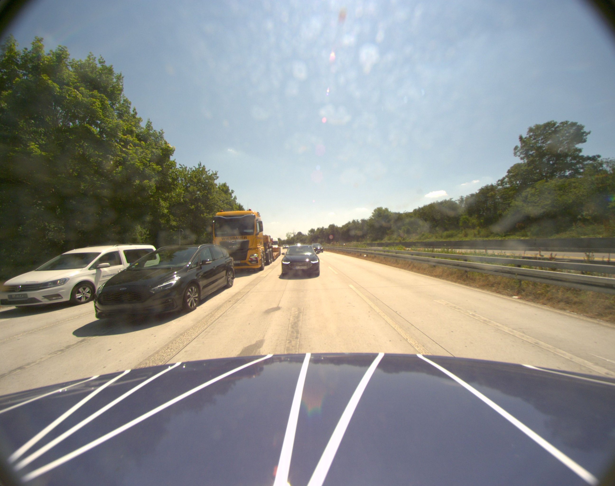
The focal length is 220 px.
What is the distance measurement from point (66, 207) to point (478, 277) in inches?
698

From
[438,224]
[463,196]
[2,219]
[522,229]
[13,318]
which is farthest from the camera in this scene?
[438,224]

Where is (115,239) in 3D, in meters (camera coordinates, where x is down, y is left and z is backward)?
(-0.40, 13.73, -15.32)

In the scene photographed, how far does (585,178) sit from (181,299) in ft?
103

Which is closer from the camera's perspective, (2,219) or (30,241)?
(2,219)

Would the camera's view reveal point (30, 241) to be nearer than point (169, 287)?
No

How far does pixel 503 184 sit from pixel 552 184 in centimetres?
765

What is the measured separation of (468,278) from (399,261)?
4.99m

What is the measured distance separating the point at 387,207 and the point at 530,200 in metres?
37.3

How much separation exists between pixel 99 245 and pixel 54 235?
8.47 ft

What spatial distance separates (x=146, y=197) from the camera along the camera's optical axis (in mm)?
11719

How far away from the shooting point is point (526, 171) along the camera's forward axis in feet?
79.3

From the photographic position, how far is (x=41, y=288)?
5.84 metres

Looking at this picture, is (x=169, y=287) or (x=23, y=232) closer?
(x=169, y=287)

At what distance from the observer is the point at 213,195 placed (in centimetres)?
2453

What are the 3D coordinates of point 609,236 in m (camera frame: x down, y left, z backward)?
(-0.64, -21.58, -15.48)

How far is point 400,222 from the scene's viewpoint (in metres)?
49.7

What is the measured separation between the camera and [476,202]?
30.8m

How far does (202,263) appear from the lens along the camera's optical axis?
677 cm

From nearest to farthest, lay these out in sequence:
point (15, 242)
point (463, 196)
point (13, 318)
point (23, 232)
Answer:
point (13, 318)
point (15, 242)
point (23, 232)
point (463, 196)

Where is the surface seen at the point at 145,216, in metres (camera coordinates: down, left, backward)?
(-1.77, 10.15, -13.39)

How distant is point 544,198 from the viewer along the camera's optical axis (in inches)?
827

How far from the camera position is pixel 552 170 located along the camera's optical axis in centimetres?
2445
